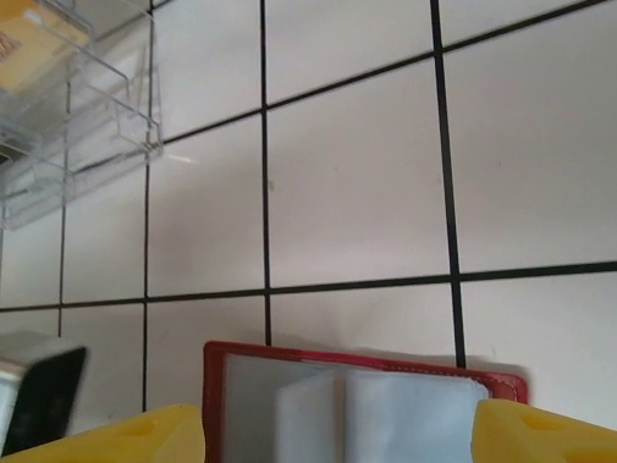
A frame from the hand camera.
Horizontally, the tan credit card at [5, 37] is offset from the gripper to the left.
The vertical component of the tan credit card at [5, 37]'s offset from the gripper axis, in the wrist image, is 5.9 cm up.
